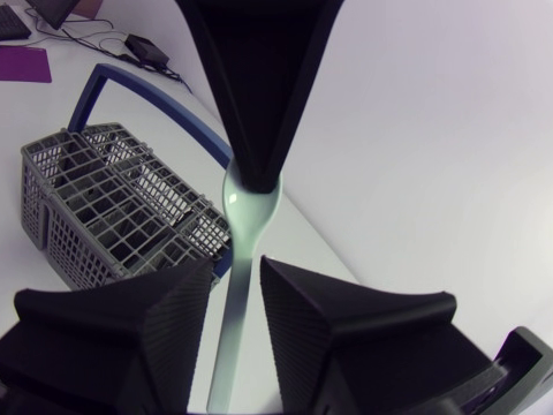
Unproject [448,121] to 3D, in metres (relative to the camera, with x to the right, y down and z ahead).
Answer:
(0.459, -0.211, 0.551)

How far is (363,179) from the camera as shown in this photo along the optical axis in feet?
2.25

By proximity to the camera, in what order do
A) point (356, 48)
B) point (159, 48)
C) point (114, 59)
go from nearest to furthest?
point (356, 48)
point (114, 59)
point (159, 48)

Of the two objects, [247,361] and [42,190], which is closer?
[42,190]

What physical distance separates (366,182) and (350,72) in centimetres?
31.2

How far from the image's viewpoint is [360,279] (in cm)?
72.2

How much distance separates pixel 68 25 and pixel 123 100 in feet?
2.24

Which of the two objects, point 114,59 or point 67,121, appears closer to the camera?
point 67,121

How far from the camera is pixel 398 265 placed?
2.188 ft

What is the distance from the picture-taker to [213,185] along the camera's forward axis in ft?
1.84

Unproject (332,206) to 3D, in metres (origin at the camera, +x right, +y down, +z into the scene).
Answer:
(0.160, -0.001, 0.736)

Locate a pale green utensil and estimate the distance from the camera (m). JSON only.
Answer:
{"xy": [250, 219], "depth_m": 0.101}

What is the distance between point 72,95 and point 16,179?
1.013 ft

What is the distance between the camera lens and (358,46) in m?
0.62

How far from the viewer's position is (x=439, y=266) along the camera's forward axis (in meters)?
0.61

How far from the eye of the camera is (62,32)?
0.56 m

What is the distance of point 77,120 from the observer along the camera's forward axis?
0.20m

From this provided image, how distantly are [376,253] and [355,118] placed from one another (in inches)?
14.67
